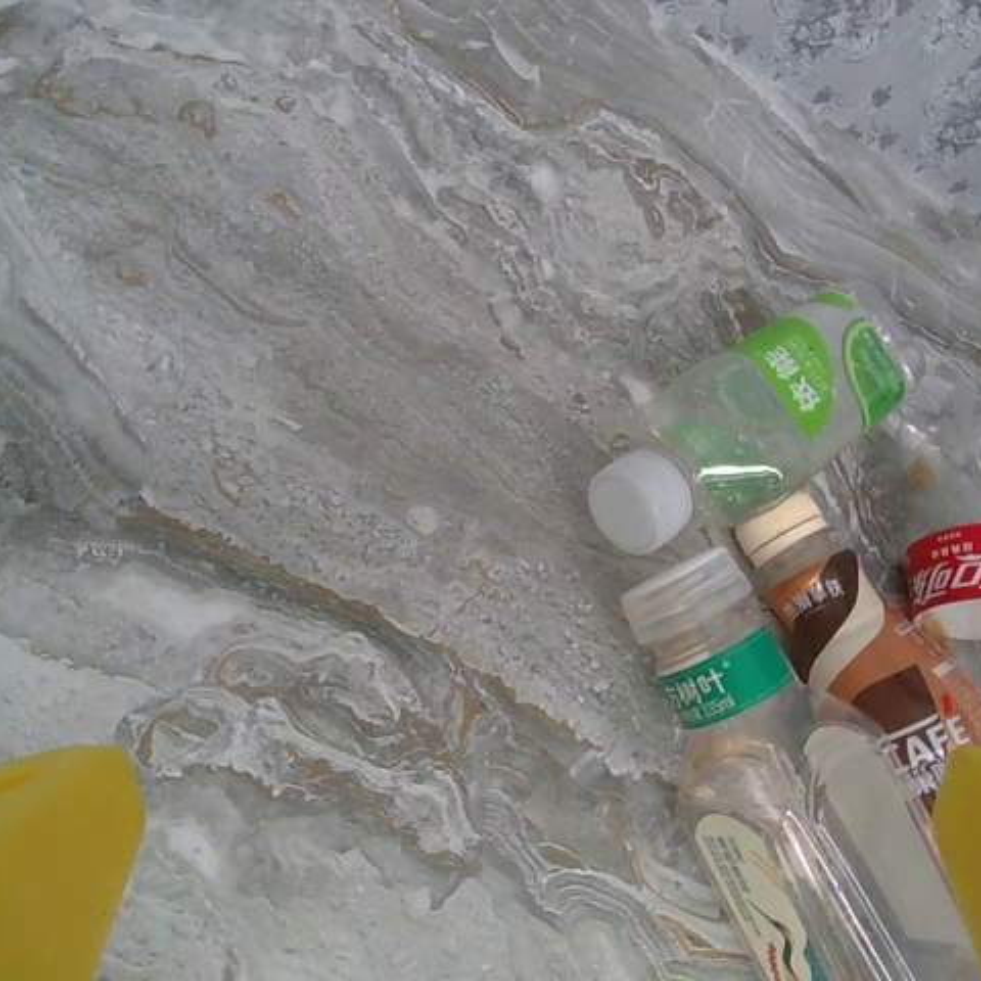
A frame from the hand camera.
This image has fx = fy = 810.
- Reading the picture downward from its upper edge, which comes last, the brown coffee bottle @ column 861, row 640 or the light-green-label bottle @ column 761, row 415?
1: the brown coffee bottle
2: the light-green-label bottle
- 1
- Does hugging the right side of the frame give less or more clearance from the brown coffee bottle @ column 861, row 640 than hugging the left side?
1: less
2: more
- 1
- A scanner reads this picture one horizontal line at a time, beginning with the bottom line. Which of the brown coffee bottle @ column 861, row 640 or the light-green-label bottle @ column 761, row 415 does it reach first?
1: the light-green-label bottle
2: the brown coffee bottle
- 2
